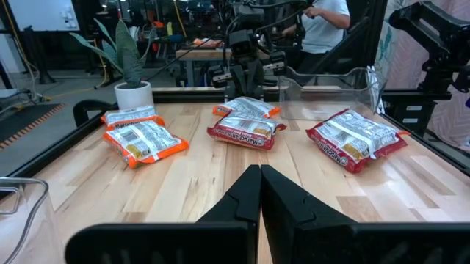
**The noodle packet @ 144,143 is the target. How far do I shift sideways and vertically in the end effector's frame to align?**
0.192 m to the left, 0.118 m down.

